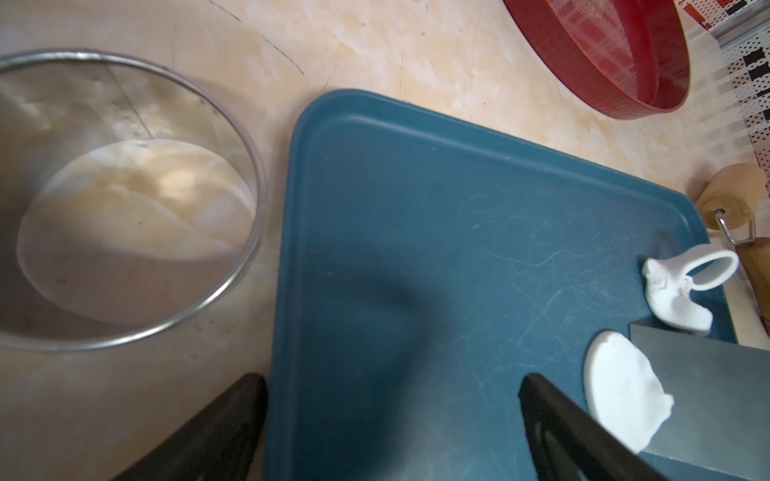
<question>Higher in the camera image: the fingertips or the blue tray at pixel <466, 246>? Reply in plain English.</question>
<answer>In the camera image, the blue tray at pixel <466, 246> appears higher than the fingertips.</answer>
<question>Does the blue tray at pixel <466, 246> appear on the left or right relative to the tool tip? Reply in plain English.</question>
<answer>The answer is right.</answer>
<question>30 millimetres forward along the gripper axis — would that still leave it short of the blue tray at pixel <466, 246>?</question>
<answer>Yes.</answer>
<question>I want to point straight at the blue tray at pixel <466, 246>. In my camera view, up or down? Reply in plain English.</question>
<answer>Direction: up.</answer>
